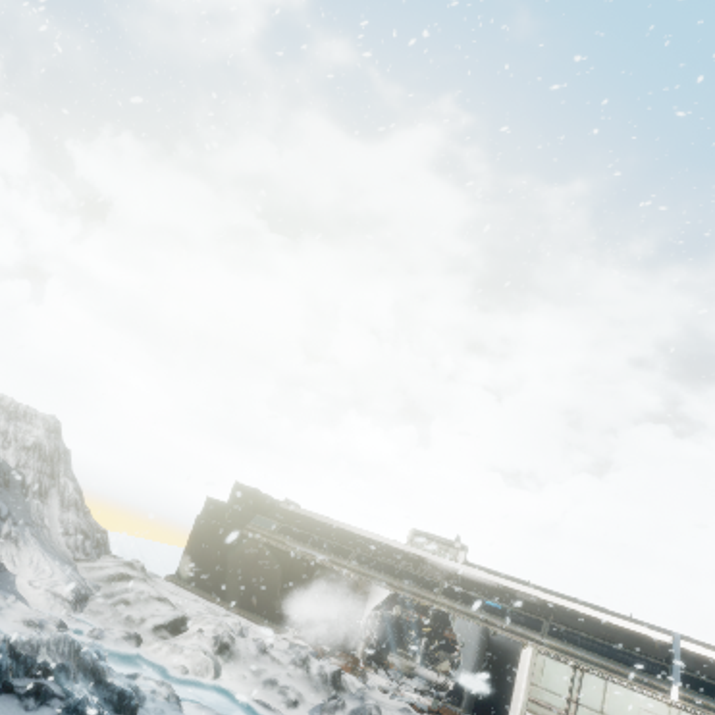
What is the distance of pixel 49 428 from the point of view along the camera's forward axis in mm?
25334

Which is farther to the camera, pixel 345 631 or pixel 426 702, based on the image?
pixel 345 631

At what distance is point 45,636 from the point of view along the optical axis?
12001mm

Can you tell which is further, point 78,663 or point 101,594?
point 101,594

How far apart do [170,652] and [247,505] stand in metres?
11.5

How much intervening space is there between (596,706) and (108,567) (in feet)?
56.1

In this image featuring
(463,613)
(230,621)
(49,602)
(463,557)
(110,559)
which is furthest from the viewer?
(463,557)

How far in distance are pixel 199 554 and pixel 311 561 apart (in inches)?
210

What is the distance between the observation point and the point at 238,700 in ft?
57.7

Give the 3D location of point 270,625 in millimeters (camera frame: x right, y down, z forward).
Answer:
(-3525, 10235, 23944)

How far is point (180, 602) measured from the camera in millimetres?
22596

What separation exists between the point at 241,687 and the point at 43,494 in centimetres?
1143

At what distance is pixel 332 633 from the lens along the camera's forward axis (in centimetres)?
2400

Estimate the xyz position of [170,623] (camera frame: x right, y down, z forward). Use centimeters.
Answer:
(-614, 856, 1963)

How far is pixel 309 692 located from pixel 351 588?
5685 mm

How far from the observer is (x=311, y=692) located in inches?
746

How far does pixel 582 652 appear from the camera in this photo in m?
21.8

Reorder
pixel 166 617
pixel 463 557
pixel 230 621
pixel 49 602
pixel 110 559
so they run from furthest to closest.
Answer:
pixel 463 557
pixel 110 559
pixel 230 621
pixel 166 617
pixel 49 602

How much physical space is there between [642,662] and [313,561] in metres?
14.7

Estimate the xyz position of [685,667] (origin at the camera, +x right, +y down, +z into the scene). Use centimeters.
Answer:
(1011, 985, 2215)

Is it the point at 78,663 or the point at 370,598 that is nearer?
the point at 78,663

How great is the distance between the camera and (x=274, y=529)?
2695 centimetres

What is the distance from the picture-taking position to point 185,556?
2691cm
